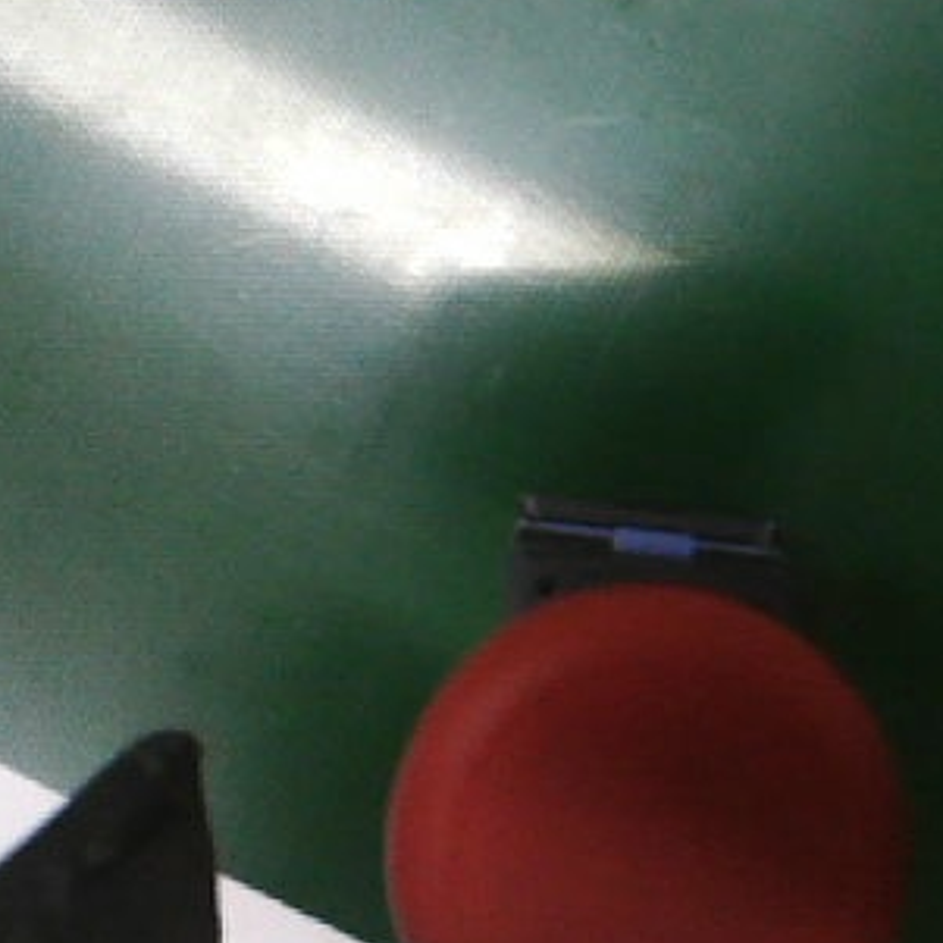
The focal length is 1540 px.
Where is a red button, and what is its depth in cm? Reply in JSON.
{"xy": [646, 838], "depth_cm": 11.5}
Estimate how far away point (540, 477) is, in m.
0.18
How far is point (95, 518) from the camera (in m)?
0.19
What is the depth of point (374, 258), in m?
0.18
